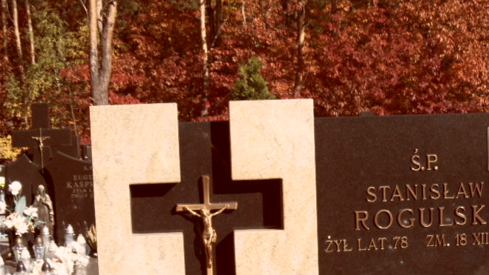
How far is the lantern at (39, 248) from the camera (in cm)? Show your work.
Endpoints: (37, 236), (40, 260)
Physical size ≈ 18.2 cm
Apparent size = √((40 - 37)² + (260 - 236)²) = 24 px
Focal length ≈ 880 px
Depth = focal length · physical size / apparent size = 880 · 18.2 / 24 = 667.3 cm
